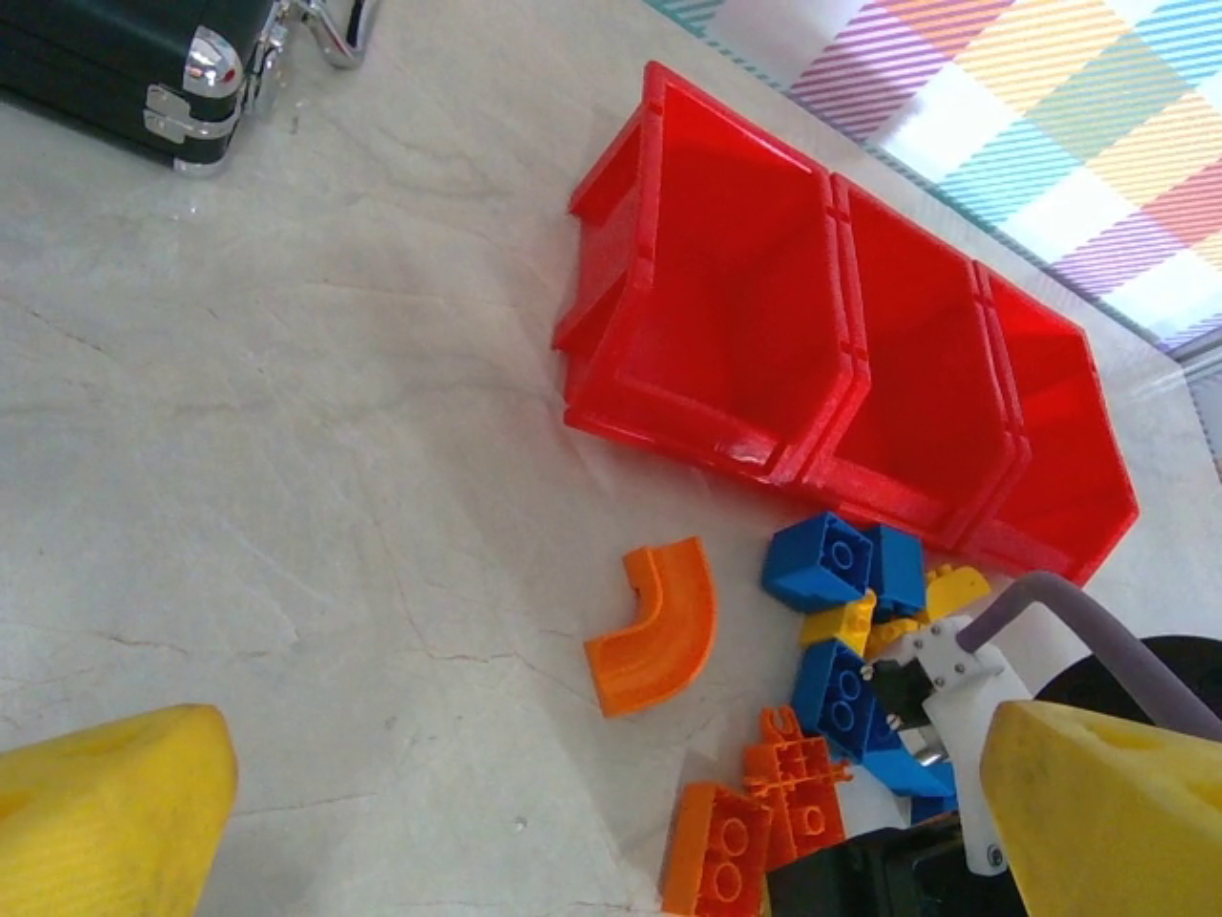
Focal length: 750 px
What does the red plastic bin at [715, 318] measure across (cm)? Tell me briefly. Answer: Around 17.2cm across.
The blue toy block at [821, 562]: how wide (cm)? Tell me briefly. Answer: It's about 4.9cm across.
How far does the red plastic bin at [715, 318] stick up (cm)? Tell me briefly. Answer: Its top is 8.0cm up.
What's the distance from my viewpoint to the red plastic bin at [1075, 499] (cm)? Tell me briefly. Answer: Looks like 47.4cm.
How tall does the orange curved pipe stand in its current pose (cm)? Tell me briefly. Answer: I'd say 1.8cm.
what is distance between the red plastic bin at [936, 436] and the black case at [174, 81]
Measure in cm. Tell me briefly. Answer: ~40.4cm
